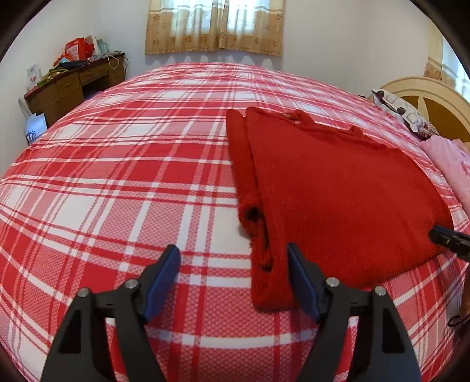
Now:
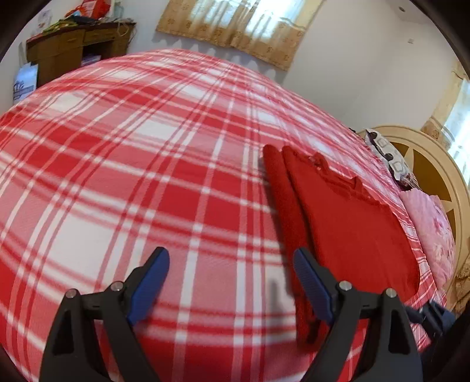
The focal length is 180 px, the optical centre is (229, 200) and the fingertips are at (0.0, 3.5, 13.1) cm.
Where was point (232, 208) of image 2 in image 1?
[190, 167]
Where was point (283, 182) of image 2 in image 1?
[238, 136]
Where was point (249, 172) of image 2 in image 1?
[215, 139]
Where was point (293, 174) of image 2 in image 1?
[249, 126]
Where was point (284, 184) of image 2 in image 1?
[239, 138]
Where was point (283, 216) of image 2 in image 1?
[236, 165]
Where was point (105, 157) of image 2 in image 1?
[97, 157]
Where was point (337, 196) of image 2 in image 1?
[321, 142]
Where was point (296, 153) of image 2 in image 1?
[263, 112]
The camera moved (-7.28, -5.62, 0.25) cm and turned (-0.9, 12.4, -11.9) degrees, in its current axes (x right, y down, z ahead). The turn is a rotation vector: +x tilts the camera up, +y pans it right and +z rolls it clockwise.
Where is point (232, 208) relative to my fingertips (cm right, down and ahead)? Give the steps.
Match in image 1: (190, 167)
Lens distortion: small
Without the rotation = (190, 167) rotated by (0.9, -12.4, 11.9) degrees = (155, 150)
Disparity in x = 155 - 232 = -77 px
Pixels from centre = 155 - 229 = -74 px
Depth = (focal length × move right - pixels from centre × move ahead) / disparity = (180 × (-7.28) - (-74) × 0.25) / (-77) = (-1310.4 - (-18.5)) / (-77) = -1291.9 / (-77) = 16.8 cm
Right of the camera = (x - centre x) × depth / focal length = (232 - 229) × 16.8 / 180 = 0.3 cm
Down from the camera = (y - centre y) × depth / focal length = (208 - 200) × 16.8 / 180 = 0.7 cm
Offset = (right, down, depth) - fingertips = (0.3, 0.7, 16.8) - (0.0, 3.5, 13.1) = (0.3, -2.8, 3.7) cm
Between the fingers? no
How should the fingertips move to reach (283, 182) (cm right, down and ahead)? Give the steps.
Match in image 1: (238, 136)
Lens distortion: small
Without the rotation = (238, 136) rotated by (0.9, -12.4, 11.9) degrees = (213, 132)
Disparity in x = 213 - 283 = -70 px
Pixels from centre = 213 - 229 = -16 px
Depth = (focal length × move right - pixels from centre × move ahead) / disparity = (180 × (-7.28) - (-16) × 0.25) / (-70) = (-1310.4 - (-4)) / (-70) = -1306.4 / (-70) = 18.7 cm
Right of the camera ≈ 5.9 cm
Down from the camera ≈ -2.0 cm
Offset = (right, down, depth) - fingertips = (5.9, -2.0, 18.7) - (0.0, 3.5, 13.1) = (5.9, -5.5, 5.6) cm
Between the fingers? no
